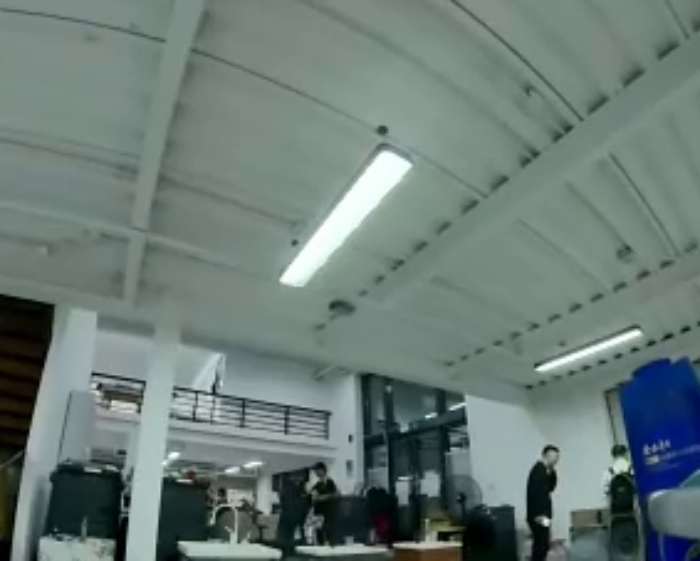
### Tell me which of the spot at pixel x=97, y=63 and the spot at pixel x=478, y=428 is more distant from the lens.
the spot at pixel x=478, y=428

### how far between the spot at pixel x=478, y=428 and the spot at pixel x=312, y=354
around 3.50 m

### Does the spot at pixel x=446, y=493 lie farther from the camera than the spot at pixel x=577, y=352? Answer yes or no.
yes

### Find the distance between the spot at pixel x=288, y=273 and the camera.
around 2.50 m

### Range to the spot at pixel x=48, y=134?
around 1.75 m

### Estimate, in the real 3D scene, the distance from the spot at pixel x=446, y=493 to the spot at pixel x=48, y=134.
around 6.35 m

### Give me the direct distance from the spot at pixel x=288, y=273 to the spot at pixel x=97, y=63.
around 1.63 m

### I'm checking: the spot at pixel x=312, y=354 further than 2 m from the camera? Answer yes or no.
yes

